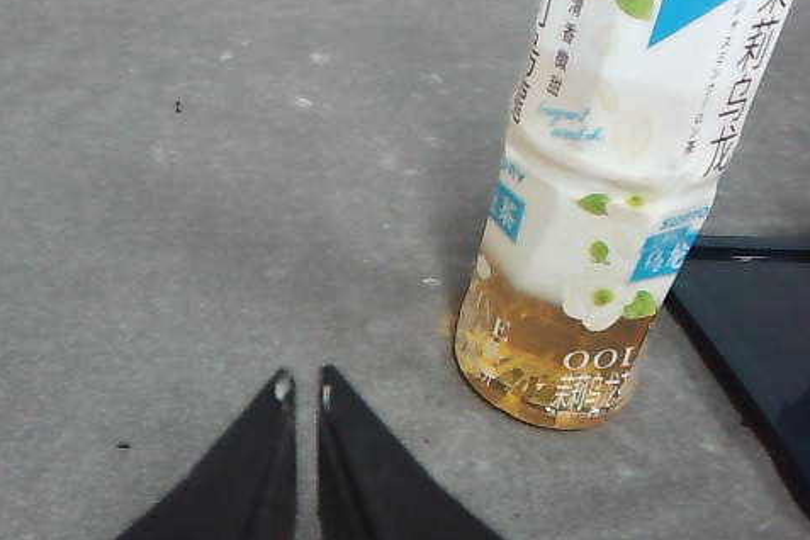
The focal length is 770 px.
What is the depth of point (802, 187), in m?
0.429
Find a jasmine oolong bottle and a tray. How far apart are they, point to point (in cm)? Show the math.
Jasmine oolong bottle: pixel (622, 123), depth ~ 19.3 cm
Tray: pixel (771, 360), depth ~ 30.5 cm
Gap in the image plane ~ 13.2 cm
Depth gap = 30.5 - 19.3 = 11.2 cm
Straight-line distance = sqrt(gap in the image plane**2 + depth gap**2) = sqrt(13.2**2 + 11.2**2) = 17.3 cm
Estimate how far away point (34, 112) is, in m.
0.439
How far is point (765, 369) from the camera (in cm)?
30.1
